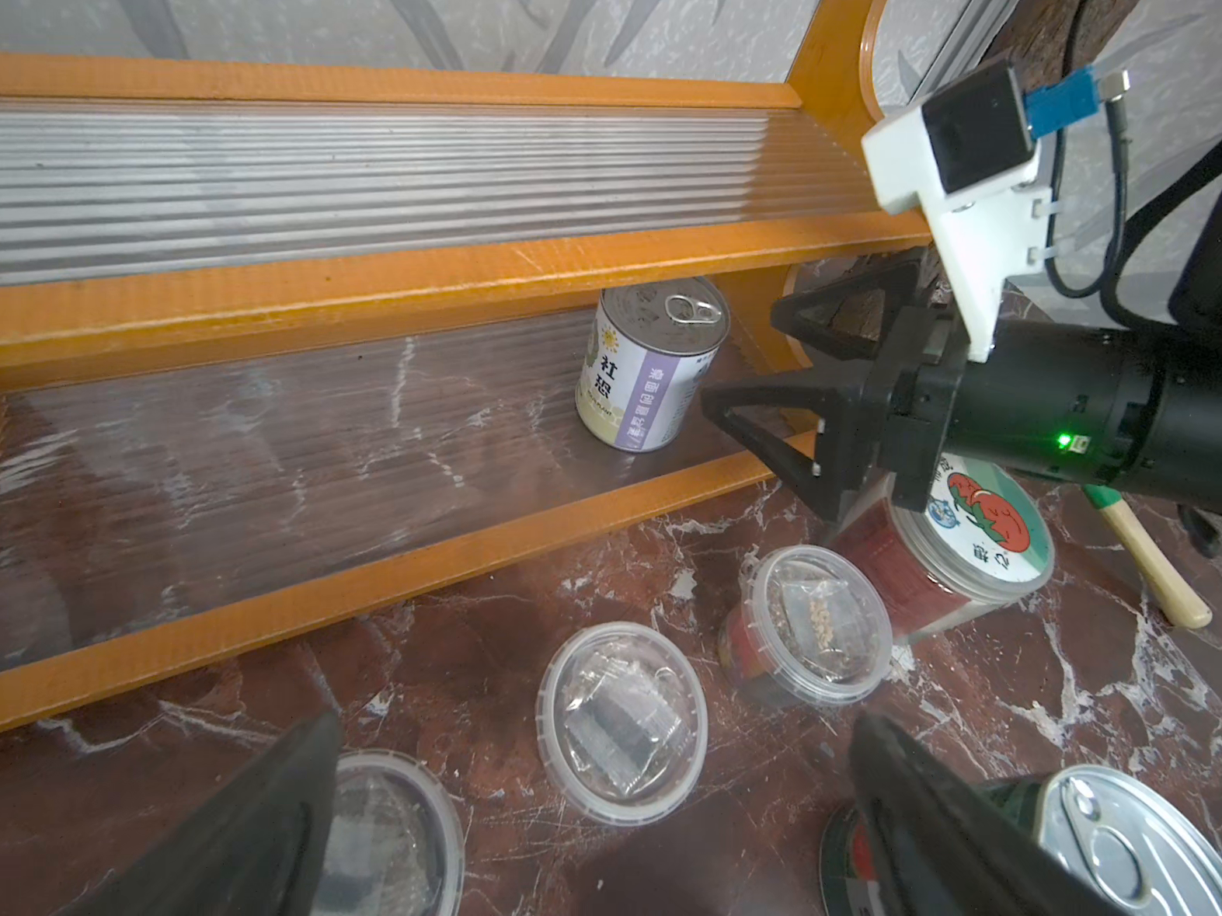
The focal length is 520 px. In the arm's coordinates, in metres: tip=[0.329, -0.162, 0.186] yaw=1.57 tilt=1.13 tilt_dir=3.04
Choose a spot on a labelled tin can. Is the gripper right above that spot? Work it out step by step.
Labelled tin can: pixel (649, 370)
Going straight down, the gripper lands at: (505, 819)
Error right in the picture ≈ 0.053 m
Error up in the picture ≈ 0.185 m
Picture right, in the arm's axes = (cos(yaw), sin(yaw)) = (cos(1.57), sin(1.57)) = (0.001, 1.000)
Picture up, in the arm's axes = (-sin(yaw), cos(yaw)) = (-1.000, 0.001)
Move = error right * picture right + error up * picture up = 0.053 * (0.001, 1.000) + 0.185 * (-1.000, 0.001) = (-0.185, 0.053) m
Target = tip + move = (0.329, -0.162) + (-0.185, 0.053) = (0.144, -0.109) m
Length of the move = sqrt((-0.185)^2 + 0.053^2) = 0.192 m
Lined up (within 0.02 m)? 0.192 >= 0.02, so no
